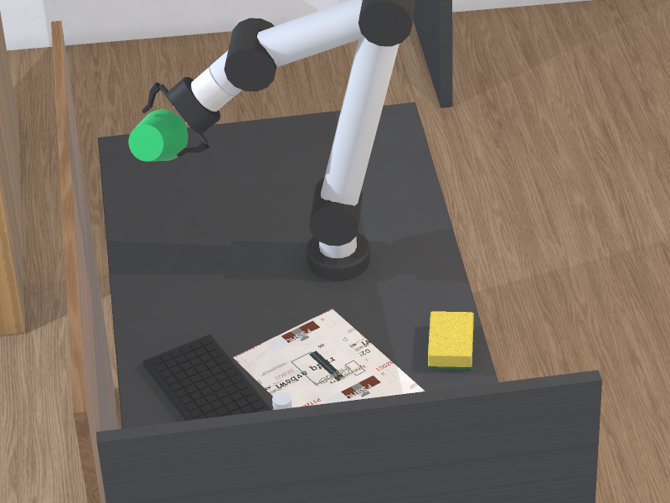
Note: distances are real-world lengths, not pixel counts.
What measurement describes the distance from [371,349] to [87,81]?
2.12 m

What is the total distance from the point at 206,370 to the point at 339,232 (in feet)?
1.16

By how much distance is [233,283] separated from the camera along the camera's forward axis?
371.2 cm

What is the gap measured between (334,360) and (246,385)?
16.5cm

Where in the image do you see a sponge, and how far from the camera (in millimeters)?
(450, 340), 3517 millimeters

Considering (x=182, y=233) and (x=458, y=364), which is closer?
(x=458, y=364)

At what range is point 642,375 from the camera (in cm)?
448.3

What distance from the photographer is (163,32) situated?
18.378ft

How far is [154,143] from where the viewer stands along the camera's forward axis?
11.683ft

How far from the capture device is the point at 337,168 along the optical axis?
11.746 feet

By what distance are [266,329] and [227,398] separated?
0.20 m

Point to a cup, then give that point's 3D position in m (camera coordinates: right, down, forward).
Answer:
(158, 137), at (-0.303, -0.197, 3.556)

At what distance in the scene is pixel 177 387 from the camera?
3477 millimetres

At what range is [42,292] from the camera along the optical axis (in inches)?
188.37

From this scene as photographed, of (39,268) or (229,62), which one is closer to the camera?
(229,62)

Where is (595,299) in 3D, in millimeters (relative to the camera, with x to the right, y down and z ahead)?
(590, 109, 4687)

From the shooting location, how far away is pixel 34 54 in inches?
219.32

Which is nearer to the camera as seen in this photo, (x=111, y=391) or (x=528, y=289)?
(x=111, y=391)

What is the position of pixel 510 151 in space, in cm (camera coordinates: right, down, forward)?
(43.7, -24.9, 514.2)
